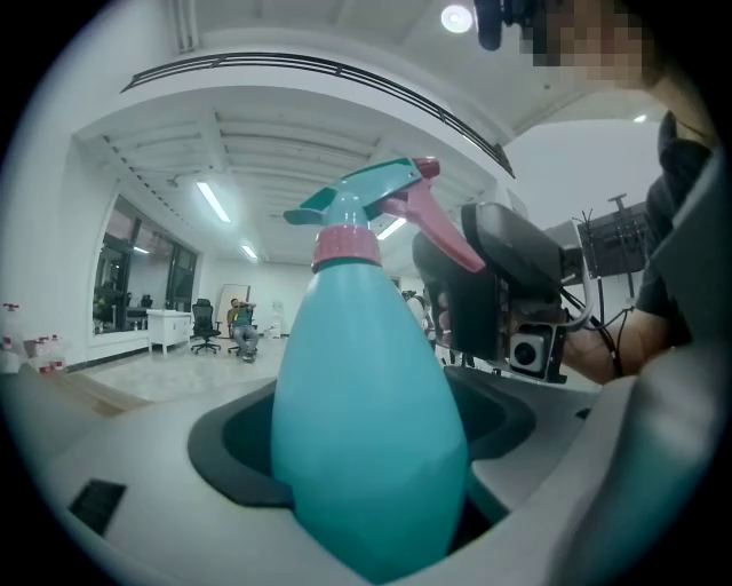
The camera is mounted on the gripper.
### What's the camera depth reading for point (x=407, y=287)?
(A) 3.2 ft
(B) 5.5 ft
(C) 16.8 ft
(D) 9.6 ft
(C) 16.8 ft

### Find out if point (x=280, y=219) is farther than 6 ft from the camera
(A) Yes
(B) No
(A) Yes

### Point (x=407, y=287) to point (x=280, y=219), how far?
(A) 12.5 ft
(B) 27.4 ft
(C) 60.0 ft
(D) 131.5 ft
(A) 12.5 ft

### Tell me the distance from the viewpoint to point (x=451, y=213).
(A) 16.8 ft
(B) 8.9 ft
(B) 8.9 ft

